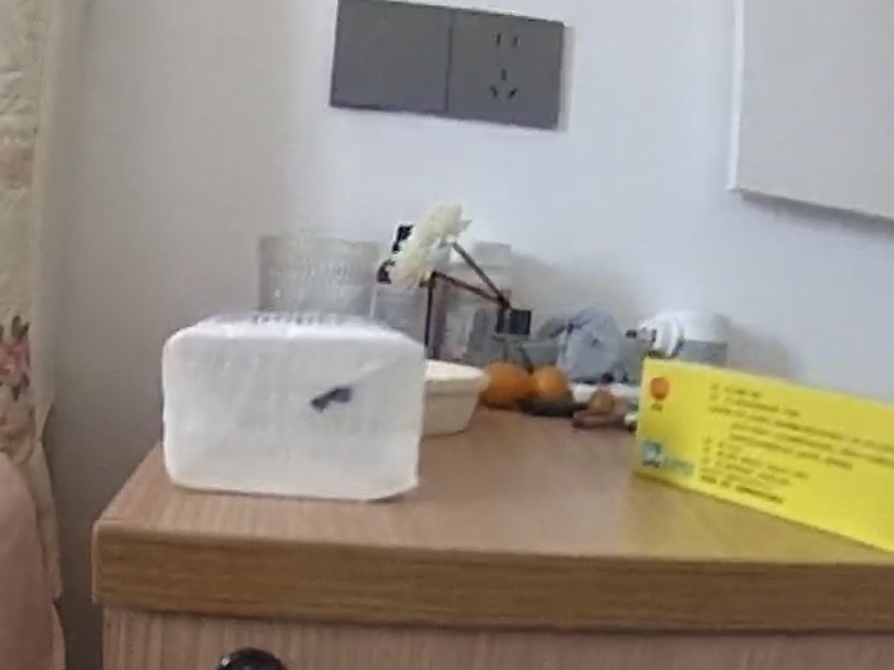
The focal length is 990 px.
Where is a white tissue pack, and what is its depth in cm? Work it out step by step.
Pixel: (271, 402)
Edges: (164, 400), (423, 412)
Apparent span = √((423 - 164)² + (412 - 400)²) = 259 px
True span ≈ 8.8 cm
Depth = focal length · true span / apparent span = 990 · 8.8 / 259 = 33.6 cm
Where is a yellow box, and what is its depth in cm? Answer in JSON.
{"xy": [882, 475], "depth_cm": 32.8}
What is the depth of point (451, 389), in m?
0.490
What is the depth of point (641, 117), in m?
0.713
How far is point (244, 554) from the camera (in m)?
0.288
